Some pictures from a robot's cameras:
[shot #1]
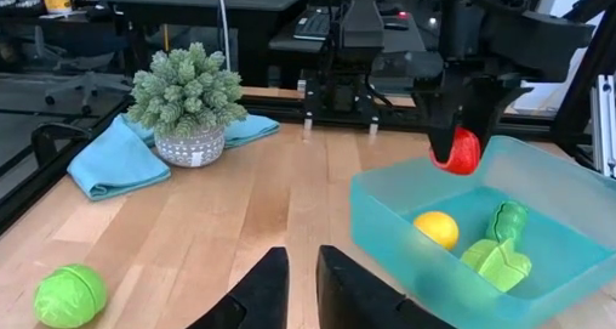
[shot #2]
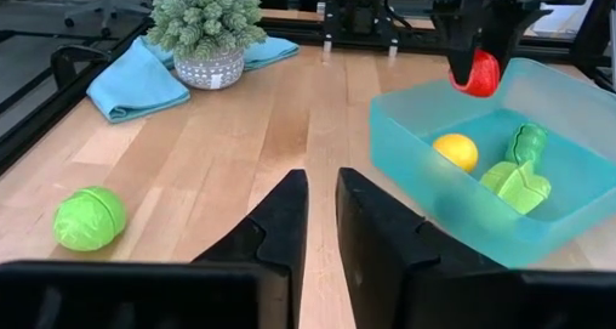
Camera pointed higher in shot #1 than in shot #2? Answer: yes
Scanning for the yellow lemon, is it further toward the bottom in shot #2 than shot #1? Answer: no
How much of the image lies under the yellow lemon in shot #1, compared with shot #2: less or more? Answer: less
